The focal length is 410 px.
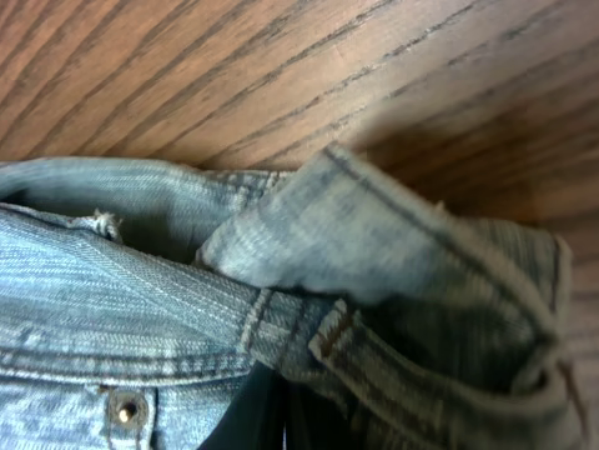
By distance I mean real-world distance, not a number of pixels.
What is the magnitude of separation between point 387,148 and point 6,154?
0.134m

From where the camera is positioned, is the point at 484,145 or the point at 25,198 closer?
the point at 484,145

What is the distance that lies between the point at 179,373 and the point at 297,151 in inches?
2.68

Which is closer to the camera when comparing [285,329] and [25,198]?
[285,329]

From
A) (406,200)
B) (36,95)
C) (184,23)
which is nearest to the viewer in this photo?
(406,200)

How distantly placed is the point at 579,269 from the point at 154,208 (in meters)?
0.107

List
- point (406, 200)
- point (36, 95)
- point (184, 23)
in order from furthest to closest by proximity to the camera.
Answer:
1. point (36, 95)
2. point (184, 23)
3. point (406, 200)

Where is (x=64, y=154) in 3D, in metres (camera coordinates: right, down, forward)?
(-0.079, -0.024, 0.131)

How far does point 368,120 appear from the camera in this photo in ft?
0.320

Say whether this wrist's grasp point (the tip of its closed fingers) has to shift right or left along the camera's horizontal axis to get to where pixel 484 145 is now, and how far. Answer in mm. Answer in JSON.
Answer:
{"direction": "right", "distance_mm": 45}

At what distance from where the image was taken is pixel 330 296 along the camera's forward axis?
0.311ft

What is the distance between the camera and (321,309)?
3.64 inches

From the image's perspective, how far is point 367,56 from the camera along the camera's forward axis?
0.308ft

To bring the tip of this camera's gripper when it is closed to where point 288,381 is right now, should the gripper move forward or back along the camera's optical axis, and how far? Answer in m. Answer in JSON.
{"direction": "back", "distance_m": 0.018}

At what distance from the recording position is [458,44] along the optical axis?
8.8cm

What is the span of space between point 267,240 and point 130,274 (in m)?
0.041

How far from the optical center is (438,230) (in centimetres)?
8.3

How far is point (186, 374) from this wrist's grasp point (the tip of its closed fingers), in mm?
31

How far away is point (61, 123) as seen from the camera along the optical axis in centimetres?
12.8

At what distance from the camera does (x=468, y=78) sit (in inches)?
3.49

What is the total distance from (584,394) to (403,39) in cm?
9.3

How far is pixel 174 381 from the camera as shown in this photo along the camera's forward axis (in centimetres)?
11.1

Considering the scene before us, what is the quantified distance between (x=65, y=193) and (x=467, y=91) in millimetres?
114

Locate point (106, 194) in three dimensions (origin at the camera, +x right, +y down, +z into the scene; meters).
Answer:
(-0.057, -0.009, 0.117)

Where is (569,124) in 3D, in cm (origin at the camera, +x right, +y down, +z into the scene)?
(5.6, -2.1, 8.5)

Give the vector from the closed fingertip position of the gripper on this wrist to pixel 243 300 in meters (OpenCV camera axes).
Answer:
(-0.009, -0.016, 0.002)
